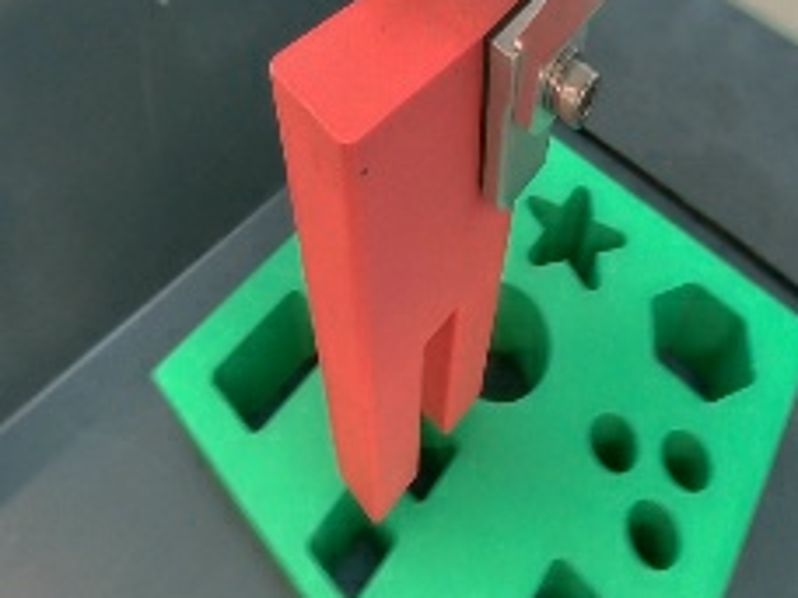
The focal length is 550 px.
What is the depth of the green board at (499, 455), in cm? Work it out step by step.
True size ≈ 23.9 cm
Edge pixels: (303, 597), (743, 279)
Apparent size = √((743 − 303)² + (597 − 279)²) = 543 px
Distance = focal length × true size / apparent size = 550 × 23.9 / 543 = 24.2 cm
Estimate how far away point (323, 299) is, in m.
0.139
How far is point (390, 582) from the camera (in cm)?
20.7
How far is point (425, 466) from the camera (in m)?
0.266
